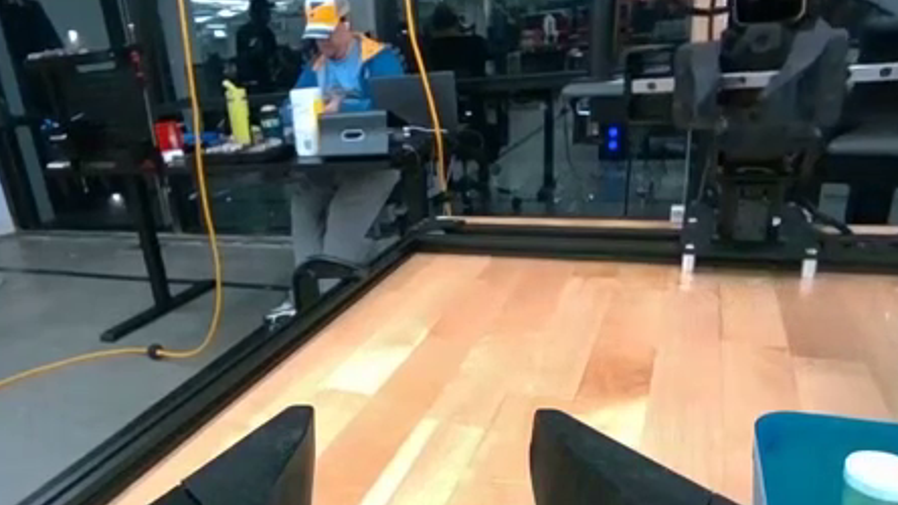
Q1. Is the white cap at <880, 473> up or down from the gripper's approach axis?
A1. down

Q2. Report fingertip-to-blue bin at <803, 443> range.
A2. 26.8 cm

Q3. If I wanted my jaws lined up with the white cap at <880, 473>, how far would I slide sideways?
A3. right by 18.8 cm

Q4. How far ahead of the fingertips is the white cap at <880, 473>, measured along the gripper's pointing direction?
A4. 12.1 cm

